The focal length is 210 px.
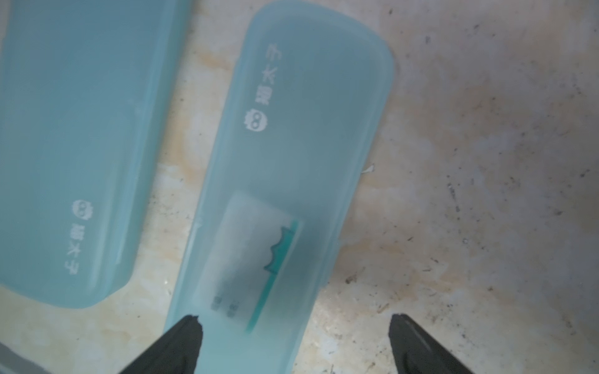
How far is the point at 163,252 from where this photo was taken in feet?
0.423

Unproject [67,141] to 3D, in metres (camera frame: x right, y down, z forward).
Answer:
(-0.121, -0.027, 0.111)

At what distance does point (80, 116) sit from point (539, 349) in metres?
0.293

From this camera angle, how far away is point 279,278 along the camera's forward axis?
4.76 inches

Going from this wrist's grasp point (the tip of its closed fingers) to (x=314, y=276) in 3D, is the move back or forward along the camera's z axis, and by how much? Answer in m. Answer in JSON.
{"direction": "forward", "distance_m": 0.030}

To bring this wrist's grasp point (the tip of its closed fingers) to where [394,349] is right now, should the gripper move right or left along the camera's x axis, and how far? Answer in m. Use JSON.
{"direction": "right", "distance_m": 0.041}

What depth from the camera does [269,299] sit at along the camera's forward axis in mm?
122

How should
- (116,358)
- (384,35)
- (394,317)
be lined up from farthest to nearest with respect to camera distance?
(116,358)
(384,35)
(394,317)

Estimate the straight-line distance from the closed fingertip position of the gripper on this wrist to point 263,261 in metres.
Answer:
0.035

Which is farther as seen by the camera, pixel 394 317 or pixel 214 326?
pixel 214 326

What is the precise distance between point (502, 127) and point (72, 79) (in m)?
0.231

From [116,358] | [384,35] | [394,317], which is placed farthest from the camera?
[116,358]

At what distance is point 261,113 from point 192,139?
0.043 metres

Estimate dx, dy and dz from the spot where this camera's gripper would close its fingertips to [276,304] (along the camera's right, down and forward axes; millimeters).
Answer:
(-12, 8, 27)

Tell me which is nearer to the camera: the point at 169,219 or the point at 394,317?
the point at 394,317

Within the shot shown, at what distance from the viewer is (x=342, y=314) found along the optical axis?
13.0 cm

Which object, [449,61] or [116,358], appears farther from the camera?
[116,358]

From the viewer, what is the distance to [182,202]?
12.6cm

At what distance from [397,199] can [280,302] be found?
0.288ft

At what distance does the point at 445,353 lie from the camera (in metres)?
0.068

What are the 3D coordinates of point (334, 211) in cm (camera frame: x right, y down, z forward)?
(2.2, 0.9, 12.3)

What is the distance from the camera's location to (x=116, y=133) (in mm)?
110

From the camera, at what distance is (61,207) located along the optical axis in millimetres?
114

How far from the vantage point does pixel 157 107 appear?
112mm

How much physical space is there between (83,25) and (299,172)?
0.425 feet

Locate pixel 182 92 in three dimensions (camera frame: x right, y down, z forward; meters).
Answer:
(-0.065, -0.055, 0.119)

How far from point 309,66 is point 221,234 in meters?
0.100
